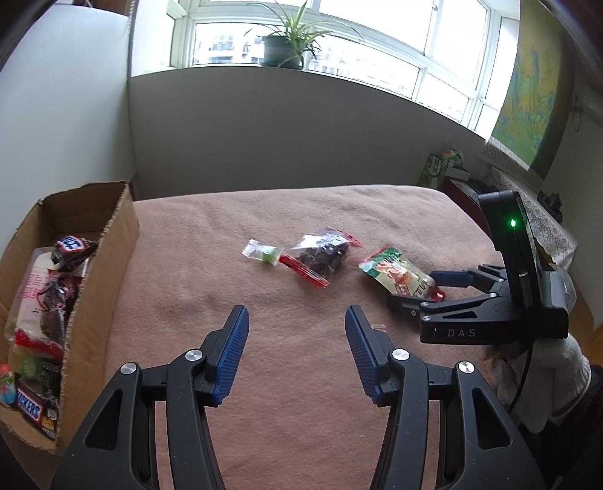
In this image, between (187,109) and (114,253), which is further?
(187,109)

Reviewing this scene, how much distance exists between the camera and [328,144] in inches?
27.73

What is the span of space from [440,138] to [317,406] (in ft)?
3.422

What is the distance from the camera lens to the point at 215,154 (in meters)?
0.634

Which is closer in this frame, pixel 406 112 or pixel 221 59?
pixel 406 112

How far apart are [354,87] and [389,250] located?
1.989 ft

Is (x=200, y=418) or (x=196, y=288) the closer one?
(x=200, y=418)

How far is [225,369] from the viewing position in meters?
0.077

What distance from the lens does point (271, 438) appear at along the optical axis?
0.393ft

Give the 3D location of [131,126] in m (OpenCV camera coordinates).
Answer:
(-0.490, -0.366, 0.481)

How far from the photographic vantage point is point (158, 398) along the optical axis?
0.204ft

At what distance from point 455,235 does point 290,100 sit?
0.560 m

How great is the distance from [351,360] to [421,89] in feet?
6.248

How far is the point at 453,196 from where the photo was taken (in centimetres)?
74.2

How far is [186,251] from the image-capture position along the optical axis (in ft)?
0.729

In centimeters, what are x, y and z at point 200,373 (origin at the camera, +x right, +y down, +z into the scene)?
(-3.6, 4.5, 7.1)

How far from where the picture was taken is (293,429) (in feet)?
0.416
